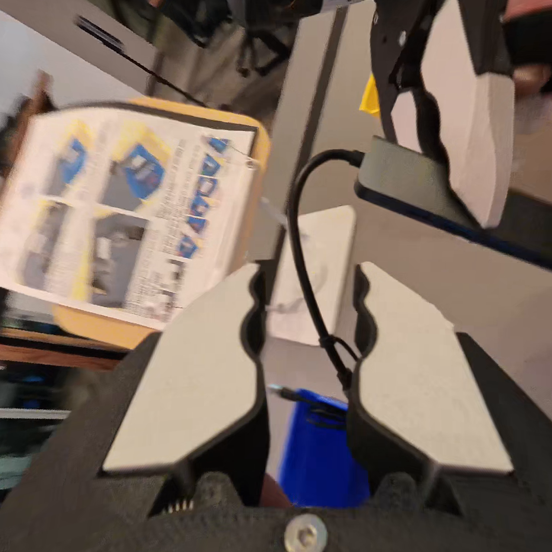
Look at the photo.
**Question:** If I'm looking through this camera, how far away is point (63, 441)? Give it in millimetres. Tell me briefly.
**Answer:** I'd say 68 mm.

**Question:** If I'm looking through this camera, how far away is point (270, 91)? Give it in millimetres. Tell me briefly.
**Answer:** I'd say 2753 mm.

**Question:** If I'm looking through this camera, how far away is point (169, 256)? Give it in millimetres. Tell me briefly.
**Answer:** I'd say 474 mm.

**Question:** If I'm looking through this camera, how far away is point (42, 113)? Give it in millimetres. Tell me briefly.
**Answer:** I'd say 1567 mm.

**Question:** If I'm looking through this camera, how far away is point (171, 217)? Give it in millimetres. Tell me briefly.
**Answer:** I'd say 485 mm.

